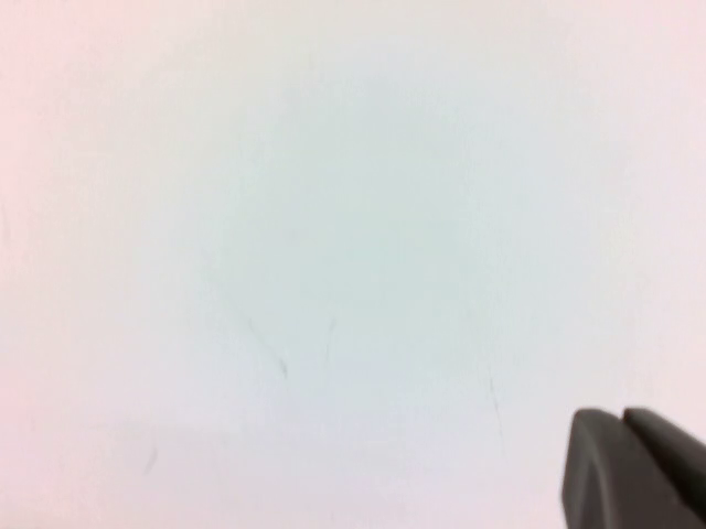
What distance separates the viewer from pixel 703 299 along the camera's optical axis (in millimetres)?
386

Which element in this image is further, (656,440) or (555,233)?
(555,233)

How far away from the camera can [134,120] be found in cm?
42.8

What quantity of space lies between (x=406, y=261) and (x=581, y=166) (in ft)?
0.378

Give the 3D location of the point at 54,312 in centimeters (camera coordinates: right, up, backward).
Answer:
(-19.8, -2.7, -46.0)

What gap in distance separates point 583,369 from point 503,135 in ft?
0.486

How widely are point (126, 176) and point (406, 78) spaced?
0.190 m

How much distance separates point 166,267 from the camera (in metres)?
0.438

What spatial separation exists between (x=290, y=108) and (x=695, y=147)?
0.235 m

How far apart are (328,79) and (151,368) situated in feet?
0.731

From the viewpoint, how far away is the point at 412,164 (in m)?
0.403

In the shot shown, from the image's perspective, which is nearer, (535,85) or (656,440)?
(656,440)

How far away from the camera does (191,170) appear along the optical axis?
1.398ft

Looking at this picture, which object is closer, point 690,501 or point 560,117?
point 690,501

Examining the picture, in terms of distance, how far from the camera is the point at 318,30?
1.325 ft

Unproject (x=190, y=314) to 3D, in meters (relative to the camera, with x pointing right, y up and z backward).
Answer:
(-0.102, -0.028, -0.440)

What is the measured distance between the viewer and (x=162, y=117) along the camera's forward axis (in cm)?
42.5

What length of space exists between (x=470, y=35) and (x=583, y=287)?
0.530 ft

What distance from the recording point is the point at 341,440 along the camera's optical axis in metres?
0.432

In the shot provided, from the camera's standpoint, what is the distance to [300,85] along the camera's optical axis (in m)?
0.409

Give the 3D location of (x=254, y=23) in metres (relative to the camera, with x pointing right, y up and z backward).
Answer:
(-0.055, 0.152, -0.409)
